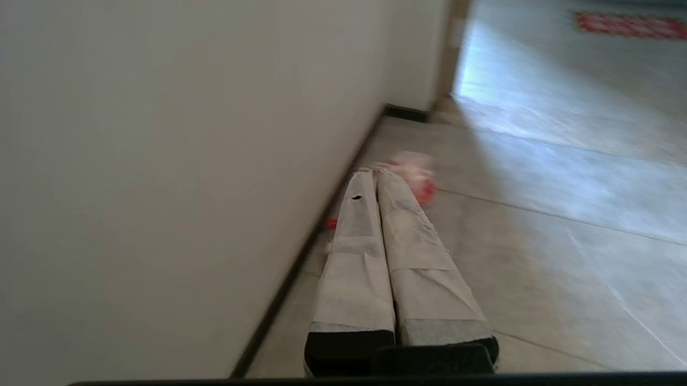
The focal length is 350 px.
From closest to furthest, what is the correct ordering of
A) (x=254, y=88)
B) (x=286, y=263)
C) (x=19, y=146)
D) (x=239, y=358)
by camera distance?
(x=19, y=146) → (x=254, y=88) → (x=239, y=358) → (x=286, y=263)

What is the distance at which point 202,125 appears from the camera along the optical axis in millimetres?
451

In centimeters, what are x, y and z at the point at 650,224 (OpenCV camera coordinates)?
(86.1, 7.3, 96.5)

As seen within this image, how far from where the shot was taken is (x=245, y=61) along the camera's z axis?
19.84 inches

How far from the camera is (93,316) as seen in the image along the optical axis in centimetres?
36.4

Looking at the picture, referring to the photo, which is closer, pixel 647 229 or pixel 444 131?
pixel 647 229

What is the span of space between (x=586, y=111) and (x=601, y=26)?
111.2 centimetres

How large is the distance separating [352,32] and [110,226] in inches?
29.02

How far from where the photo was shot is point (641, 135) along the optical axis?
4.154ft

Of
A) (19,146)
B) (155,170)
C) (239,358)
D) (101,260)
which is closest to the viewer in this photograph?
(19,146)

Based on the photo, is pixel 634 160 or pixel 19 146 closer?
pixel 19 146

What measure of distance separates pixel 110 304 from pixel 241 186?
9.83 inches

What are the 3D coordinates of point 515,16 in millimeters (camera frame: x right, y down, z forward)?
(1117, -1176, 2234)

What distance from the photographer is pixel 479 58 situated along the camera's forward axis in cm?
179.5

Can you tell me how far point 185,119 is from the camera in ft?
1.38

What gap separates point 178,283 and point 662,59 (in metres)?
2.33

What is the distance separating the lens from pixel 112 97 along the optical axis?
0.33 m

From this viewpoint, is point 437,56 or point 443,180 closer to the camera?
point 443,180

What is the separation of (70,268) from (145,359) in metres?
0.19

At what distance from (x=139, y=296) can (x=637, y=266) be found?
1.09 m

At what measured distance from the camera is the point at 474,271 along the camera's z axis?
876 mm

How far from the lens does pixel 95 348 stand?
37.5 centimetres

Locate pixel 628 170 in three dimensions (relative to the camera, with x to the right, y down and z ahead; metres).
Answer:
(0.934, -0.090, 1.128)
